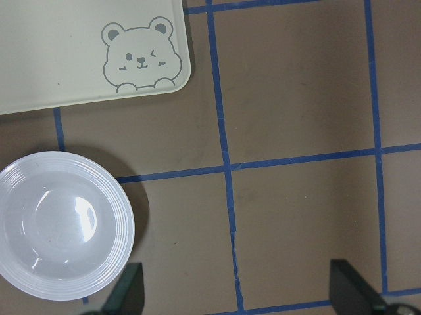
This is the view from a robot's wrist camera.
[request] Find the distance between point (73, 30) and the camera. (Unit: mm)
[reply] About 441 mm
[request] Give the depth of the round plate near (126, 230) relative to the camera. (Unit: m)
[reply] About 0.450 m
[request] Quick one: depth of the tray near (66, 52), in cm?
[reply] About 44.4 cm
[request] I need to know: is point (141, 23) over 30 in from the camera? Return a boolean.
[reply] False
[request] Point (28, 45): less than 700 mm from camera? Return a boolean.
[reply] True
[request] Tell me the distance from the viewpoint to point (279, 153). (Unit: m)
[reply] About 0.472 m
